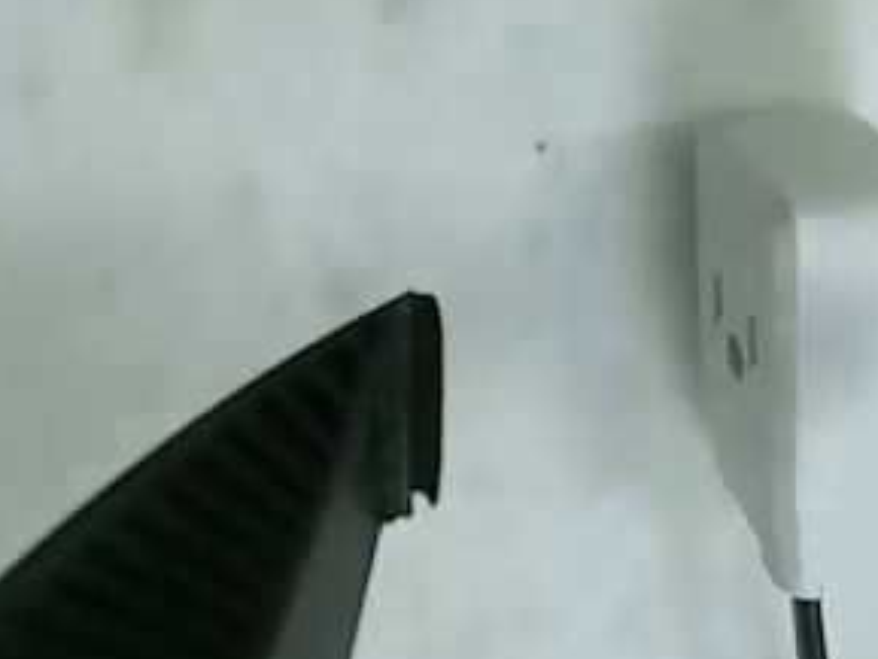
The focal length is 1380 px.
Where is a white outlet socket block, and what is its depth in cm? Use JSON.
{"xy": [824, 223], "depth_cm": 14.2}
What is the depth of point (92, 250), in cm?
18.4
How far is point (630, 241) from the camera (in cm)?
17.9
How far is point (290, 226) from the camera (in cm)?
18.0
